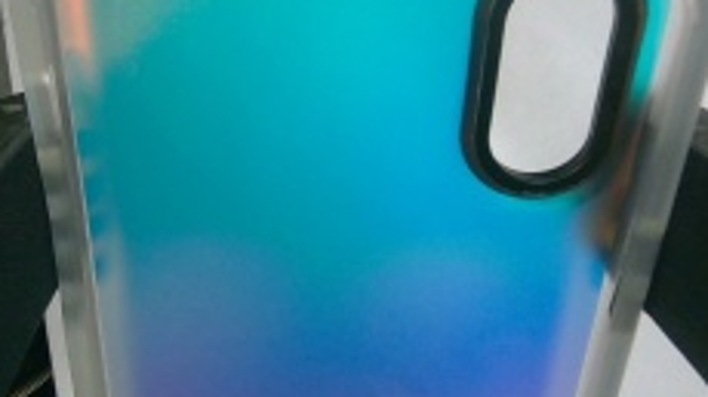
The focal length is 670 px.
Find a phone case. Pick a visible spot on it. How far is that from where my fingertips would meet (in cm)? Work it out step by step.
Where the fingertips would meet: pixel (334, 177), depth ≈ 11.2 cm
Phone case: pixel (324, 278), depth ≈ 9.2 cm
Forward = object depth - fingertip depth = 9.2 - 11.2 = -2.0 cm
Right of the fingertips ≈ -0.3 cm
Down from the fingertips ≈ 1.3 cm
Straight-line distance = √(forward² + right² + down²) = √((-2.0)² + (-0.3)² + 1.3²) = 2.4 cm
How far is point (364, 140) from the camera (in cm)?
8.4
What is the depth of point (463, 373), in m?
0.097
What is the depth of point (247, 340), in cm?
9.6
